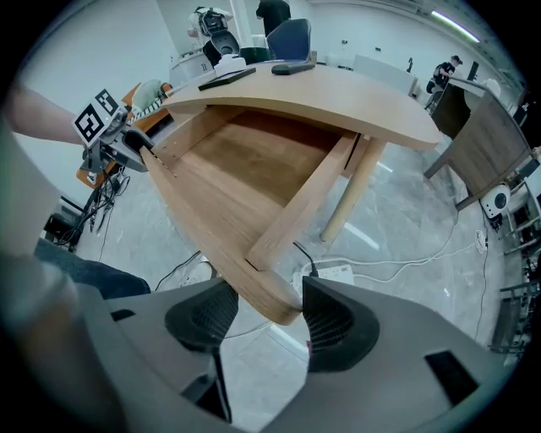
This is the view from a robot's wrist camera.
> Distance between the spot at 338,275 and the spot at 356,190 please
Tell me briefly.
Straight line: 32.1 cm.
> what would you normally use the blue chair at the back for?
it's normally used for sitting on.
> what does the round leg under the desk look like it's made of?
light-coloured wood
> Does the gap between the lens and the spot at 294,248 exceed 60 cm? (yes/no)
No.
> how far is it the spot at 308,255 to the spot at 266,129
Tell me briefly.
Looks like 41.7 cm.
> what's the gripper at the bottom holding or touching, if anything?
the front of the open drawer
